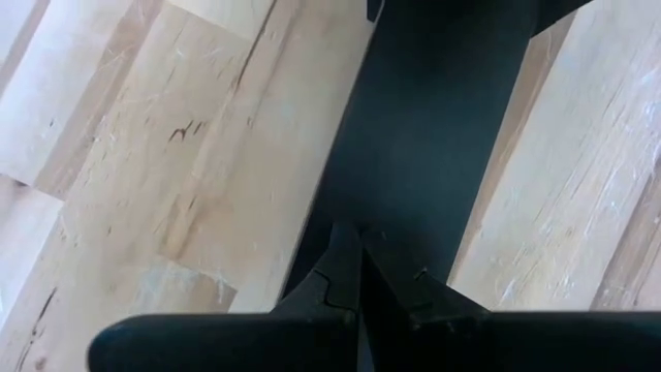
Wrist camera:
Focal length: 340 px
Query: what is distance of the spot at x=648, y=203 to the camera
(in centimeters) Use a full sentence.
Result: The spot at x=648, y=203 appears at a camera distance of 13.0 centimeters.
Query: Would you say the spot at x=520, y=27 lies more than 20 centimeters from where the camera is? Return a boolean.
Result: False
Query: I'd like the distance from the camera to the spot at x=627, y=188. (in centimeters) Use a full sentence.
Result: The spot at x=627, y=188 appears at a camera distance of 12.9 centimeters.
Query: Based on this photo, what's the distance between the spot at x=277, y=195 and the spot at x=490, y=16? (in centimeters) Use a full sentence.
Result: The direct distance between the spot at x=277, y=195 and the spot at x=490, y=16 works out to 9.6 centimeters.
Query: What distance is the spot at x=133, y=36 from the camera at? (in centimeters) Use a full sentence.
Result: The distance from the camera to the spot at x=133, y=36 comes out to 12.0 centimeters.
